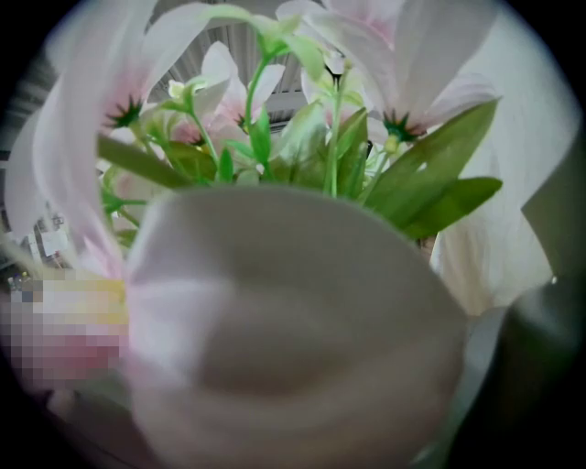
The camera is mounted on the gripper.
For this image, determine the depth of pixel x=275, y=131. Measure in centimeters. Leave out the unit. Answer: 282
